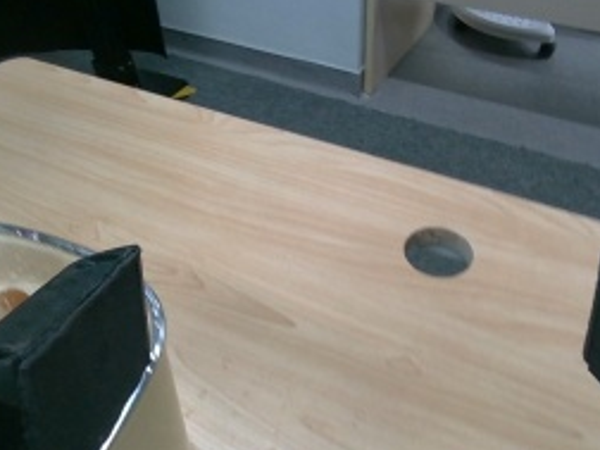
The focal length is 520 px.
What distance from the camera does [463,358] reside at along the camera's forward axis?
0.31 m

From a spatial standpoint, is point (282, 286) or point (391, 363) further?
point (282, 286)

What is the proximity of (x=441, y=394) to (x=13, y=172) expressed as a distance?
400 millimetres

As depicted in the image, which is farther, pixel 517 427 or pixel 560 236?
pixel 560 236

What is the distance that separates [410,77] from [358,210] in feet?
4.68

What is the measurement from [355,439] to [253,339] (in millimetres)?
89

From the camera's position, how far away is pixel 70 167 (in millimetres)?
465

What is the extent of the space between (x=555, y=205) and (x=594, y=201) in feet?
0.33

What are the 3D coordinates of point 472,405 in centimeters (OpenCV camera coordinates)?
(9.8, 10.3, 28.8)

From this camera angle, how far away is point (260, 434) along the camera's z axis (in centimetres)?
28.3

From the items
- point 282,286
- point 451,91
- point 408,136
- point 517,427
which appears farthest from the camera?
point 451,91

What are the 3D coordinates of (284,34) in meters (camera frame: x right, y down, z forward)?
(-0.046, -0.597, 1.636)

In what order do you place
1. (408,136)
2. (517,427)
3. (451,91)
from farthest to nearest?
(451,91) > (408,136) > (517,427)

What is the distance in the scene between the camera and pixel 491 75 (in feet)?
5.56

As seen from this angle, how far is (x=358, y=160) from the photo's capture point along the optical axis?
1.484 feet

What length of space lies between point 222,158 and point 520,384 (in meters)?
0.30

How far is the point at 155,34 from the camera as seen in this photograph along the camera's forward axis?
1.56 metres

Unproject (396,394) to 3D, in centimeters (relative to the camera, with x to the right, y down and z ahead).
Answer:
(5.6, 9.8, 29.6)

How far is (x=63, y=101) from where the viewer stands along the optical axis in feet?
1.79

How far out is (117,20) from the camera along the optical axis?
152.8 cm

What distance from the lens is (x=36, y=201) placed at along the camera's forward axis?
43.3cm

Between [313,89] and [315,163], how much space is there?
128.9 centimetres

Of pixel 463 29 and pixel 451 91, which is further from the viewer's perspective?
pixel 463 29
